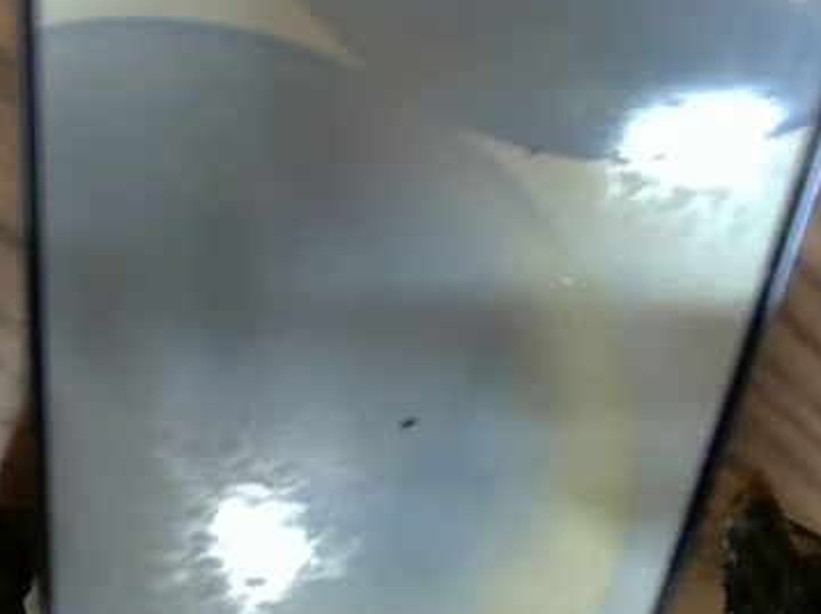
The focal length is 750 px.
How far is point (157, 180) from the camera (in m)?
0.080
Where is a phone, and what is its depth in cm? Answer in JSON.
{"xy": [438, 102], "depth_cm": 7.6}
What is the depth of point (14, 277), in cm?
8.6
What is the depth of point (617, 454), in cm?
8.9
